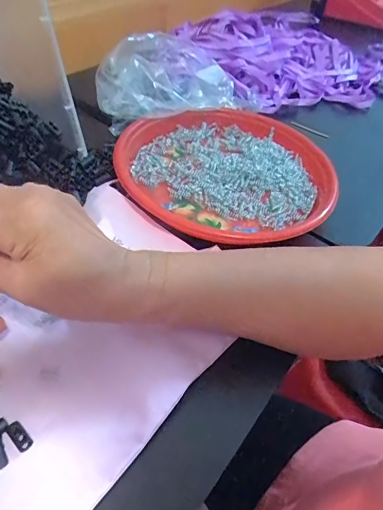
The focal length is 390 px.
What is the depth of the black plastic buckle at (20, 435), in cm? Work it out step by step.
Edges: (10, 423), (28, 449)
Physical size ≈ 2.0 cm
Size in the image = sqrt((28 - 10)^2 + (449 - 423)^2) = 32 px
Distance = focal length * physical size / size in the image = 390 * 2.0 / 32 = 24.4 cm
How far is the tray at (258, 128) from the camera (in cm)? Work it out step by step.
Edges: (116, 176), (337, 176)
Physical size ≈ 24.4 cm
Size in the image = 337 - 116 = 221 px
Distance = focal length * physical size / size in the image = 390 * 24.4 / 221 = 43.1 cm
